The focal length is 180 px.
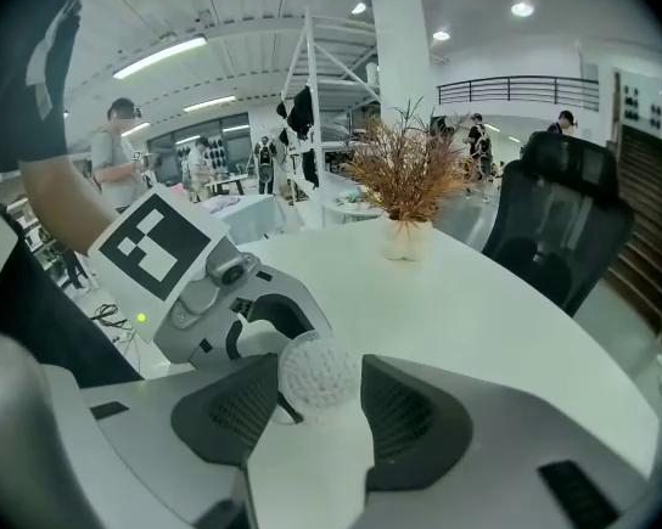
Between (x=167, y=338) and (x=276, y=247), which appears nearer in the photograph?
(x=167, y=338)

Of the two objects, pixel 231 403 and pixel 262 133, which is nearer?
pixel 231 403

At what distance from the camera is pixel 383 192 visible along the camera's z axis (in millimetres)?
283

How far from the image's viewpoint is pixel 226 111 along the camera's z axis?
3592 millimetres

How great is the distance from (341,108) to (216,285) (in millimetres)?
2167

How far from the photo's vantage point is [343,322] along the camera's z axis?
9.58 inches

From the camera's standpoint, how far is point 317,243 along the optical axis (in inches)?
16.82

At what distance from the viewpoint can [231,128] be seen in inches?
152.26

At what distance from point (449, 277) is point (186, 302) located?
0.37m

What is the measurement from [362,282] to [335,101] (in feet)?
5.79

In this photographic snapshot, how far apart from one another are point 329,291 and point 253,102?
5793 mm

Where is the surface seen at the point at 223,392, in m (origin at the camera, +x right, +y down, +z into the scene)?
(-0.052, 0.063, 0.071)

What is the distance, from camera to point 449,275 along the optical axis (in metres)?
0.31

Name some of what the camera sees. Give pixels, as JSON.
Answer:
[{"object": "black chair", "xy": [559, 224]}, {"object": "white round table", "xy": [497, 314]}]

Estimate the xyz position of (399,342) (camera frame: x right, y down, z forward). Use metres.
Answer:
(0.086, 0.097, 0.213)

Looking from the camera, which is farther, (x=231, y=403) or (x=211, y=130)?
(x=211, y=130)

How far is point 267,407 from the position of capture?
0.286 ft

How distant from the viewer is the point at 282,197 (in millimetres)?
4020
